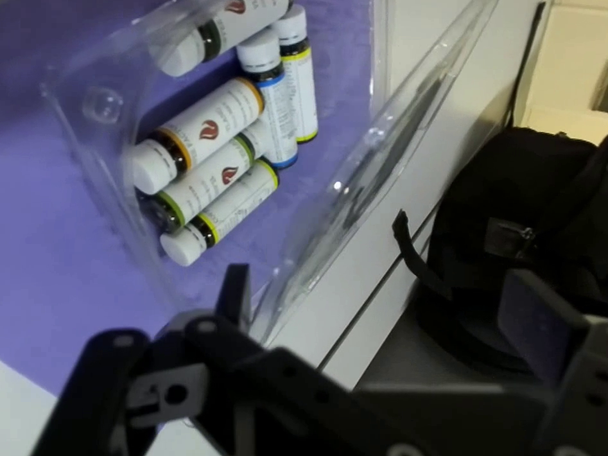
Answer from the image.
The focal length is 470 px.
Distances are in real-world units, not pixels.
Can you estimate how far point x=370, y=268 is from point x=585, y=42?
The real-world distance between point x=585, y=42 and point x=370, y=268 is approximately 4365 mm.
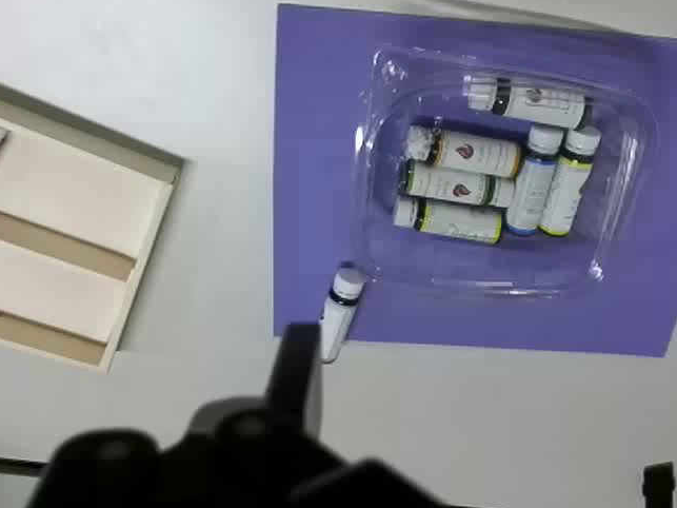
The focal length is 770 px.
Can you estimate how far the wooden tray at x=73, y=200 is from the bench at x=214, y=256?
The real-world distance between the bench at x=214, y=256 and the wooden tray at x=73, y=200 is approximately 107 mm.
